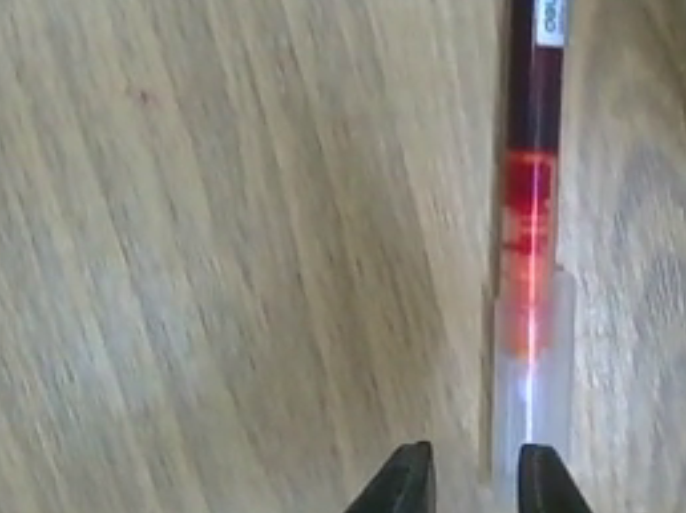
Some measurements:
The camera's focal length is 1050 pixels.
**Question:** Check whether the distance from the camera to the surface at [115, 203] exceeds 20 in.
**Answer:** nope

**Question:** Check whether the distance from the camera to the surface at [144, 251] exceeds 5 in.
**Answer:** yep

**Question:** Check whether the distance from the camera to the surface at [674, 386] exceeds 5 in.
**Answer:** yep

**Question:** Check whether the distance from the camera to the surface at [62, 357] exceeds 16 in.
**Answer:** nope

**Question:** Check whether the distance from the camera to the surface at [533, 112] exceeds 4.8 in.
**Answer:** yep

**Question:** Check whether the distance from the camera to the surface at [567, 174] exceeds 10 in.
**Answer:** nope

